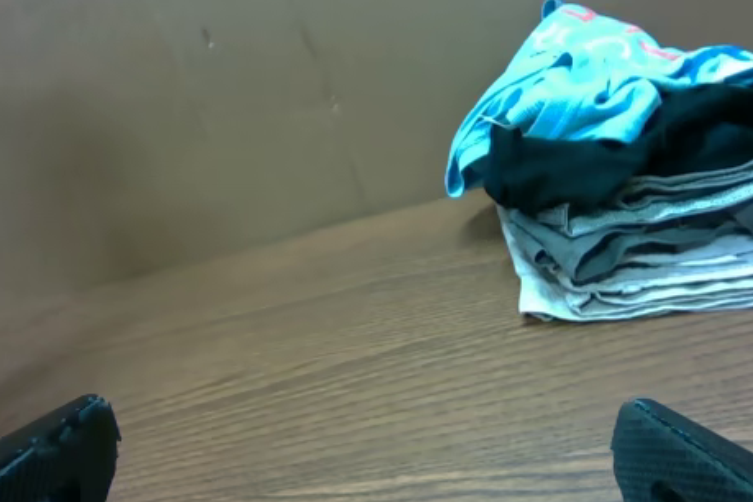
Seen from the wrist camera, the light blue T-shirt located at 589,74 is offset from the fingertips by 15 centimetres to the right.
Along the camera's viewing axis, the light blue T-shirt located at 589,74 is 36 centimetres out.
